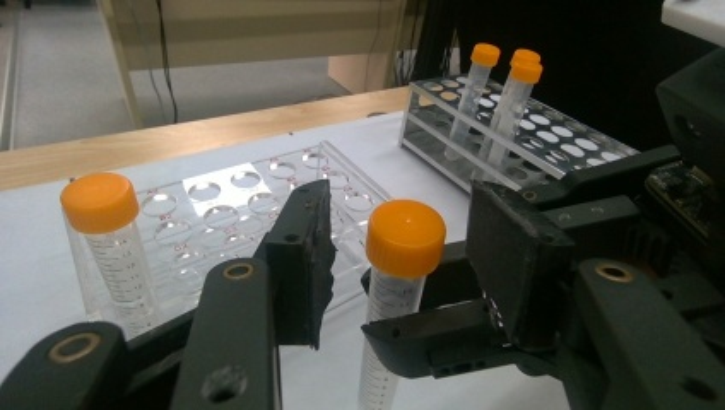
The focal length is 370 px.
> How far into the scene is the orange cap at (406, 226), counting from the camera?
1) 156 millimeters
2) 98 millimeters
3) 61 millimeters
2)
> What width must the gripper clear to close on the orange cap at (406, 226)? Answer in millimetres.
19 millimeters
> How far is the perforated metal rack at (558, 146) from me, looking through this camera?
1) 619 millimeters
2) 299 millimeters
2)
